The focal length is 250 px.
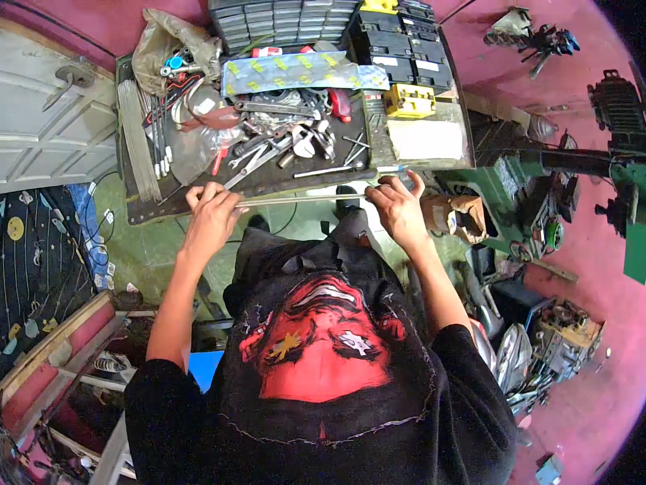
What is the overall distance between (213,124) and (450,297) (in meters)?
0.569

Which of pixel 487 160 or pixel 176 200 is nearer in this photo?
pixel 176 200

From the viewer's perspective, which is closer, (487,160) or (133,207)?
(133,207)

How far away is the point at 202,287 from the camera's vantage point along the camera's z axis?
131.9 cm

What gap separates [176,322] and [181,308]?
0.028 meters

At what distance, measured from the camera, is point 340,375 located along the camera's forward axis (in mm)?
218

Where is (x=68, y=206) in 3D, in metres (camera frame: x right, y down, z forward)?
(-1.620, -0.239, 0.953)

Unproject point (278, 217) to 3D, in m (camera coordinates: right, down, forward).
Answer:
(-0.238, -0.132, 1.322)

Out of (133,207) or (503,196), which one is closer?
(133,207)

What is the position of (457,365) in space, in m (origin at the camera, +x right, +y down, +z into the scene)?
(0.213, 0.185, 0.309)

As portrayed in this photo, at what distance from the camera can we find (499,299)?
5.147 ft

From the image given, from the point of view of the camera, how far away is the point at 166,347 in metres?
0.333

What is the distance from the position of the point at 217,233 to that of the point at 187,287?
0.105 meters

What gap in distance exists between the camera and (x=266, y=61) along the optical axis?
0.441 m

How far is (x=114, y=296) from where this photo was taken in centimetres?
117.5

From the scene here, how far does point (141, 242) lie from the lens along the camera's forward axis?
1.209 metres

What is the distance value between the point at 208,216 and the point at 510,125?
1416mm

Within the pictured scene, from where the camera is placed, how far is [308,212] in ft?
4.397

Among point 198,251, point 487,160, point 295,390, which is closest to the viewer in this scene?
point 295,390

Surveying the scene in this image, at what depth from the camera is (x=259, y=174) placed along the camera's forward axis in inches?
21.40

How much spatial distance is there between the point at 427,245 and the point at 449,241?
1.289 metres

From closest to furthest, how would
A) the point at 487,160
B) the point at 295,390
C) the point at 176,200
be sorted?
the point at 295,390 → the point at 176,200 → the point at 487,160

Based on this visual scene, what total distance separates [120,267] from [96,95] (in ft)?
3.876
